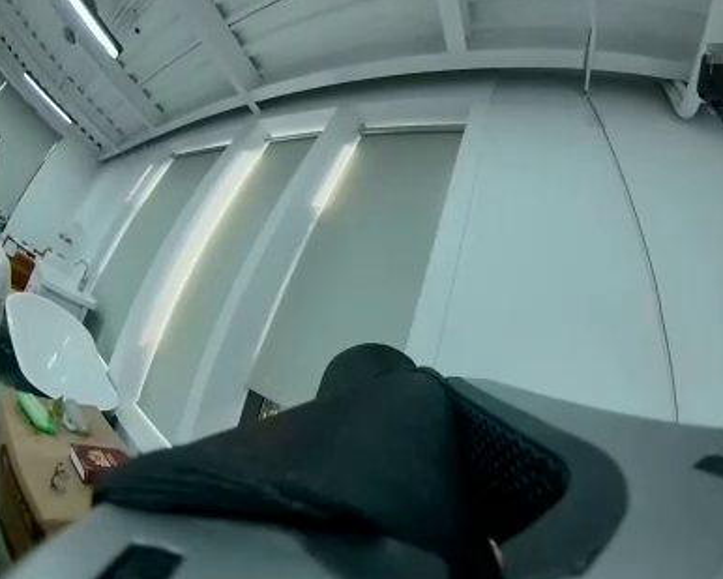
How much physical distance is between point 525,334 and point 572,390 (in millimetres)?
210

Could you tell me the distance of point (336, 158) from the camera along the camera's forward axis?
5.363 feet

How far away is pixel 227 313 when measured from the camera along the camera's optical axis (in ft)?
4.255

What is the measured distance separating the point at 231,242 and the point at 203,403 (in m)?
1.019

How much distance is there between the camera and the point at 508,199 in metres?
0.912

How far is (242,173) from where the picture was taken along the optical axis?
212.4 centimetres

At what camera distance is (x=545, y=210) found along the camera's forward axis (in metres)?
0.825

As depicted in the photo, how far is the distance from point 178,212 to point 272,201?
1.165 m

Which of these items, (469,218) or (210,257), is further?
(210,257)

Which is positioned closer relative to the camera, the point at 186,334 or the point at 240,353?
the point at 240,353

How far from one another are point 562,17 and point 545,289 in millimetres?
1410

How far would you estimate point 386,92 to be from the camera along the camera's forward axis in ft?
4.941

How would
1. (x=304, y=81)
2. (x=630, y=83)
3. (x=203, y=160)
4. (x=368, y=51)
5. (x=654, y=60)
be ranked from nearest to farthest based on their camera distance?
(x=654, y=60)
(x=630, y=83)
(x=368, y=51)
(x=304, y=81)
(x=203, y=160)

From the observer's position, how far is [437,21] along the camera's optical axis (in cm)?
110.4

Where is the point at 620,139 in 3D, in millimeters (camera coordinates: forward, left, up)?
(743, -1062, 607)

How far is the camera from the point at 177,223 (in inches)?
79.17

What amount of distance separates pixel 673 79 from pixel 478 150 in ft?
3.777

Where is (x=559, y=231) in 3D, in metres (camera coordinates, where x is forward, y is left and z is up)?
(0.780, -0.657, 0.180)

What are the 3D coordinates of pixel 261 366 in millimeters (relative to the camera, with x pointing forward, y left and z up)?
(1372, 475, -364)

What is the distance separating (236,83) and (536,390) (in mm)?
2727

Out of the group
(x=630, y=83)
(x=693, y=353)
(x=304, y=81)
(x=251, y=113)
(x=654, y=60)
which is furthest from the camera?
(x=251, y=113)

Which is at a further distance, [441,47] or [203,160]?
[203,160]

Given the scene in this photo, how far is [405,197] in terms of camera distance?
135.0 cm
